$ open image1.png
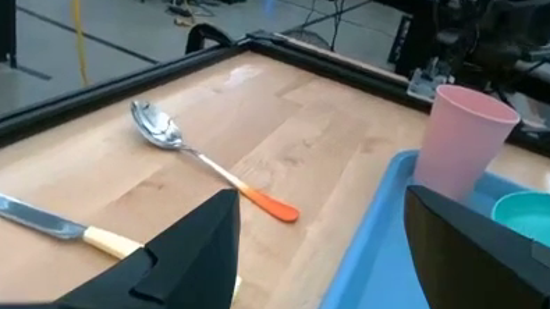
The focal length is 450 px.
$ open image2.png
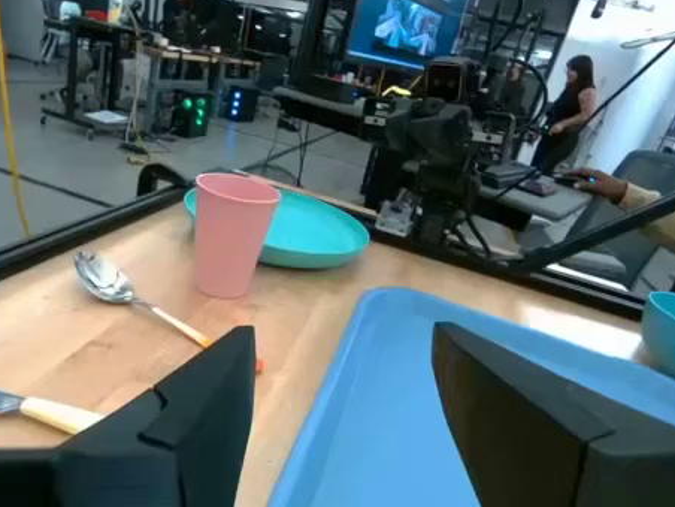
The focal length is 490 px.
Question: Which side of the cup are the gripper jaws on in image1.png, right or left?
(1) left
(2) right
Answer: (1) left

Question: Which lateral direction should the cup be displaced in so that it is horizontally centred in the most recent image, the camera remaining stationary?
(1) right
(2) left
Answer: (1) right

